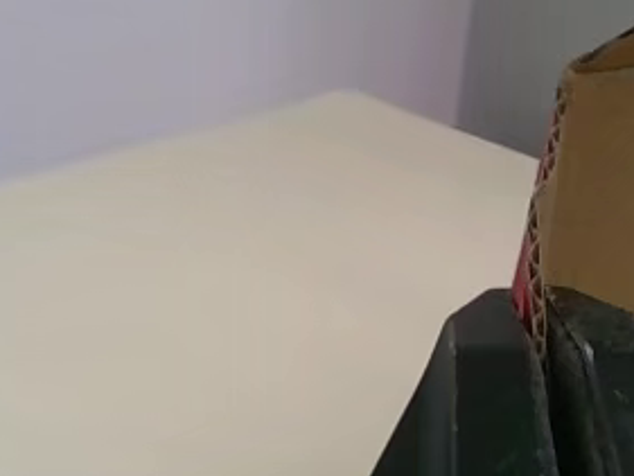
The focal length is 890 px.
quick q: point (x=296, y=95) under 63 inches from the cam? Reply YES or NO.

YES.

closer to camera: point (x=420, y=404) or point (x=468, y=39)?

Point (x=420, y=404).

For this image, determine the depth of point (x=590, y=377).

2.7 inches.

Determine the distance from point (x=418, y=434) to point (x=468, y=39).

36.3 inches.

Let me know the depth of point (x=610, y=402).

2.6 inches.

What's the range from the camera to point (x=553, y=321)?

3.1 inches.

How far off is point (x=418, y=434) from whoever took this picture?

2.7 inches.

